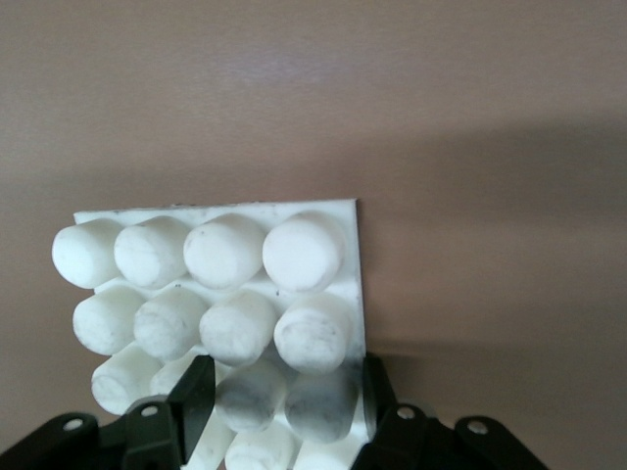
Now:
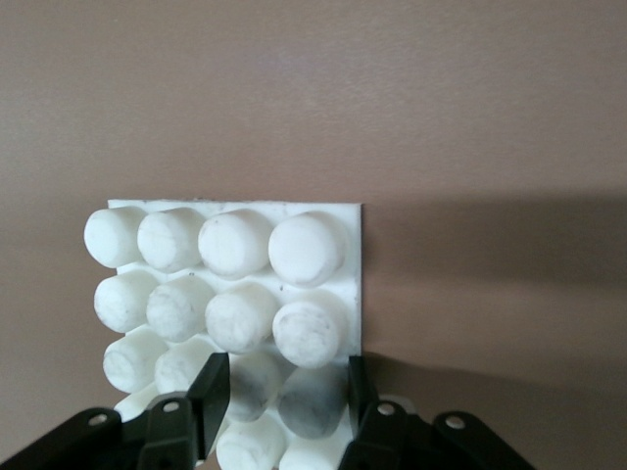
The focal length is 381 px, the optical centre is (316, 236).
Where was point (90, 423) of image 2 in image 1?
on the gripper
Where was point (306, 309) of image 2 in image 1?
moved
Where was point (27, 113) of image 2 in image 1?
out of view
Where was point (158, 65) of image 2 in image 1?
out of view
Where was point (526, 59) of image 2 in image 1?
out of view
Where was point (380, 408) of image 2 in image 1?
on the gripper
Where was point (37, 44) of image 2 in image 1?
out of view
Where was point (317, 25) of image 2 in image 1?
out of view
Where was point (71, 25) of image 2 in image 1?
out of view
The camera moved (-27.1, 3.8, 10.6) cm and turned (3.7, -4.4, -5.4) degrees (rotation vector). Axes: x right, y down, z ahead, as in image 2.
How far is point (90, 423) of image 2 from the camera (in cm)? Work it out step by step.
In image 1: it moves with the camera, so can't triangulate
Estimated depth ≈ 10.4 cm
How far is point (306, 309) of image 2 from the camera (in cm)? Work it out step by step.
In image 1: it moved, so can't triangulate
Estimated depth ≈ 13.1 cm
